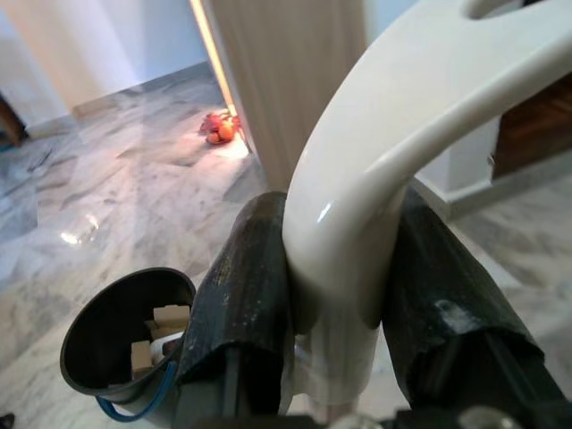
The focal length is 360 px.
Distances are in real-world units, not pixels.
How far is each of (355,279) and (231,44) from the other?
3.728ft

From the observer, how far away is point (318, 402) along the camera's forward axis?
0.309 feet

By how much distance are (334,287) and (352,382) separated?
0.046 m

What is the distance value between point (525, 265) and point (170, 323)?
3.007 ft

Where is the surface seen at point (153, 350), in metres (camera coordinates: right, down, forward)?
(-0.317, 0.336, 0.864)

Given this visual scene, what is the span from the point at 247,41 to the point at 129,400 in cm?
96.5

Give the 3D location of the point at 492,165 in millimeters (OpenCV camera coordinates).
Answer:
(591, -128, 1030)

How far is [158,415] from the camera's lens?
2.417 ft

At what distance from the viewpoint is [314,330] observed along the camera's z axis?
0.242ft

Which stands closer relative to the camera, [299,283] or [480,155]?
[299,283]

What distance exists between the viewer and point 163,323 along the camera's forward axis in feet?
2.915

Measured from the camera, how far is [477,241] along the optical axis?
40.17 inches

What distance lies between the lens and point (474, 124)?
78mm

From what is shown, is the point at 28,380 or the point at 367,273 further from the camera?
the point at 28,380

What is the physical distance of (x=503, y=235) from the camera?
1.016 meters

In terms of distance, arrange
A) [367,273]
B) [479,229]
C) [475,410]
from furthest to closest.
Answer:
1. [479,229]
2. [475,410]
3. [367,273]

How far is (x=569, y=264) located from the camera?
913 mm

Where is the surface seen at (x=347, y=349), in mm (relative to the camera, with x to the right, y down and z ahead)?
(14, 31, 80)

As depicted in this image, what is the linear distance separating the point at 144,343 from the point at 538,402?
0.895 metres

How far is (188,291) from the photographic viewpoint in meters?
0.809

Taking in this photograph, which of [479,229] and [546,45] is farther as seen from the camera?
[479,229]

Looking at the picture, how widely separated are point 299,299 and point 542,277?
41.99 inches

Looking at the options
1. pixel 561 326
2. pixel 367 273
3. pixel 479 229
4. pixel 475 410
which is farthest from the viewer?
pixel 479 229
